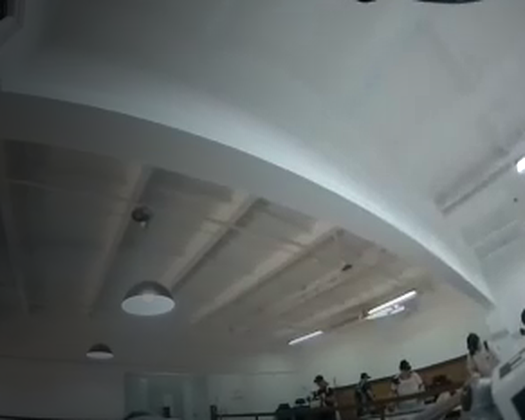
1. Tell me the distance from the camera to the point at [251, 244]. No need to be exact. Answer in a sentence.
From the viewpoint of this photo, the point at [251, 244] is 4.8 meters away.
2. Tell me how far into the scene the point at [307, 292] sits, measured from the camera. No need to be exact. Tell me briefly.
The scene depth at the point at [307, 292] is 6.4 meters.
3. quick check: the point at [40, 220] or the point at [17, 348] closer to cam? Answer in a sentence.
For the point at [40, 220] versus the point at [17, 348], closer to the camera is the point at [40, 220].
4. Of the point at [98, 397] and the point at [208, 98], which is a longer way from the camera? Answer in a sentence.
Of the point at [98, 397] and the point at [208, 98], the more distant from the viewpoint is the point at [98, 397].
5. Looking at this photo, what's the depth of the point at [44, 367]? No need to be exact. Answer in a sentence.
The z-distance from the camera to the point at [44, 367] is 3.6 meters.
